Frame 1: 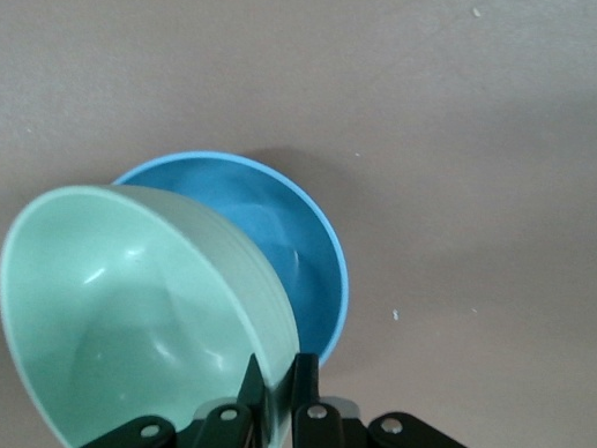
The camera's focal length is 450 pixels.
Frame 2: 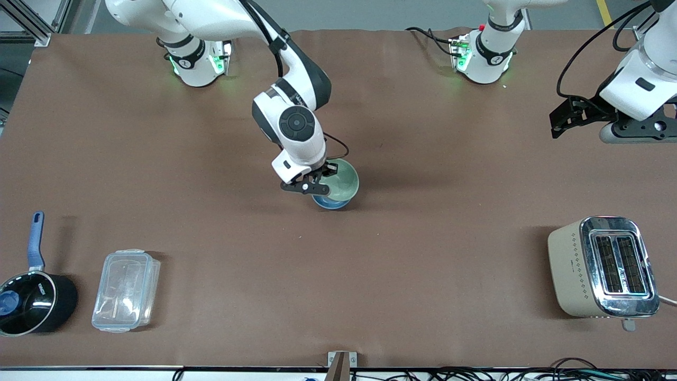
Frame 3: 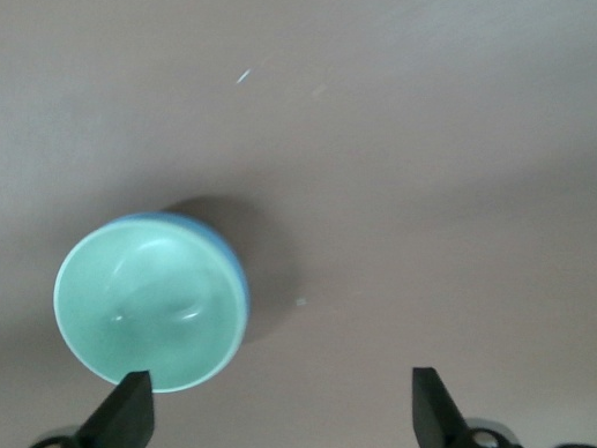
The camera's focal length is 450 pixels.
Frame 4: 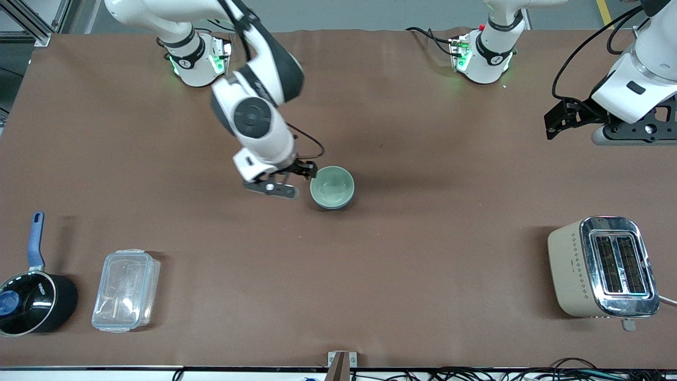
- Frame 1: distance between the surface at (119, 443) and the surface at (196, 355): 9 cm.
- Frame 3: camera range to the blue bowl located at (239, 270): 31 cm.
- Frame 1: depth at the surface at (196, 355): 20 cm.
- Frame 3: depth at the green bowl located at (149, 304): 34 cm.
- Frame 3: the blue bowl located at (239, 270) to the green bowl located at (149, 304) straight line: 8 cm.
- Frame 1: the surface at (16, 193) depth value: 26 cm.
